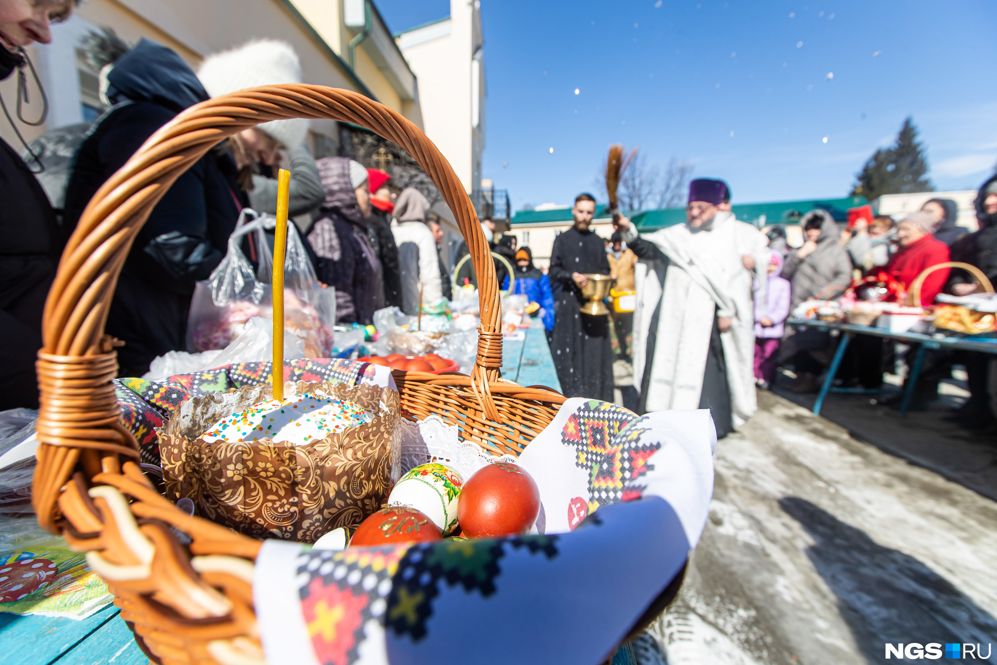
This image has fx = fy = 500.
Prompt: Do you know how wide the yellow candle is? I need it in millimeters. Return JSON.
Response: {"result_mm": 7}

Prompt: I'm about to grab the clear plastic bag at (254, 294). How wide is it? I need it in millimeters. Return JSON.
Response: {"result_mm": 219}

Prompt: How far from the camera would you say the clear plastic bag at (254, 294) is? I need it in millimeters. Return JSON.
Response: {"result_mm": 714}

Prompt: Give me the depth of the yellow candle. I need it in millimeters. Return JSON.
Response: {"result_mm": 375}

